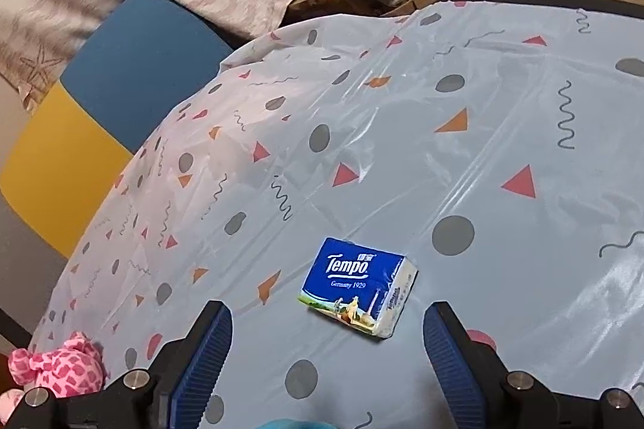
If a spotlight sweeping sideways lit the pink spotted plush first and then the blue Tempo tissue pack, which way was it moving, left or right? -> Right
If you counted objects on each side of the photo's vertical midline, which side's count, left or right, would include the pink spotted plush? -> Left
